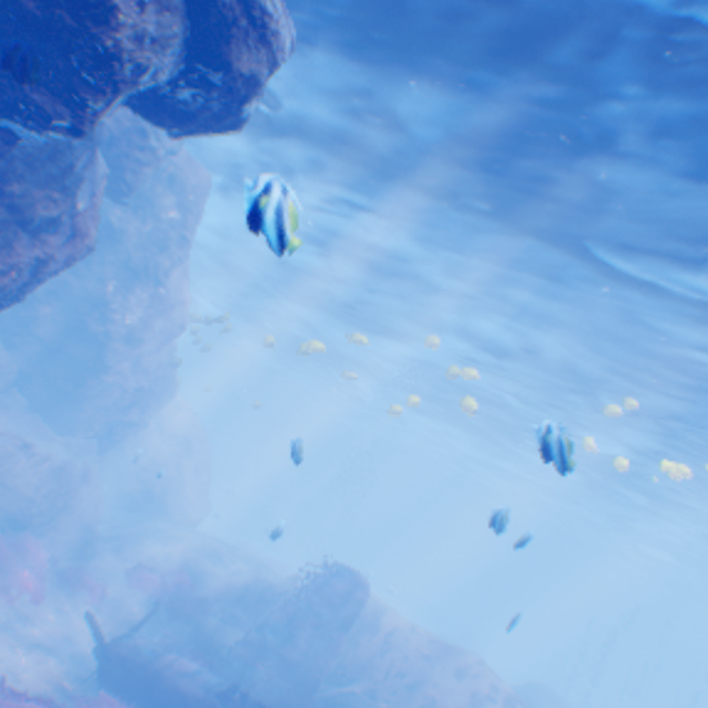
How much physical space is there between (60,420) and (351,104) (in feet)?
50.7

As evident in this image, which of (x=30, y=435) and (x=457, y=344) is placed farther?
(x=457, y=344)

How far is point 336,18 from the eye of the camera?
13616 mm

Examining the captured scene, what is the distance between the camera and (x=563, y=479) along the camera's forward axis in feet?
160

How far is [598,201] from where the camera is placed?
15181mm

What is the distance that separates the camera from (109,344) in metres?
23.7

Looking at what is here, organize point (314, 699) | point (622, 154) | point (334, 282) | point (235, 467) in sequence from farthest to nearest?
1. point (235, 467)
2. point (334, 282)
3. point (314, 699)
4. point (622, 154)

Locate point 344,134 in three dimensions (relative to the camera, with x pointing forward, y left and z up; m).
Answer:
(17.62, 0.23, 4.74)

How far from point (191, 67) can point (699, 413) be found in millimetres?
20251

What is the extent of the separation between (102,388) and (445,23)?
54.9 feet

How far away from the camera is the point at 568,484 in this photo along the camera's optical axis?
4968 cm

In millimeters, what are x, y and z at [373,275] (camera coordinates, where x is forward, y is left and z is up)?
(26574, -635, 2542)

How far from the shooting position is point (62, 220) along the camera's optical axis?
1136 centimetres

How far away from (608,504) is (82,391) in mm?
36095

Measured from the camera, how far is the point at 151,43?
325 inches

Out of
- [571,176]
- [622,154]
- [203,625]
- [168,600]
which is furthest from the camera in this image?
[168,600]

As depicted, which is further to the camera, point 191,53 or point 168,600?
point 168,600

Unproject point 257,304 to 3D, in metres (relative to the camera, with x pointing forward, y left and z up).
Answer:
(41.39, 5.06, 2.44)

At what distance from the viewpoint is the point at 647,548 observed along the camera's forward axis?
6173 cm

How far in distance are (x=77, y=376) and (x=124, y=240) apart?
481 cm

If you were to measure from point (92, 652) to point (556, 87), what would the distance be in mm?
15582

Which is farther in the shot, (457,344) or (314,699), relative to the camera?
(457,344)

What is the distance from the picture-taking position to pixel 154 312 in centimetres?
2415
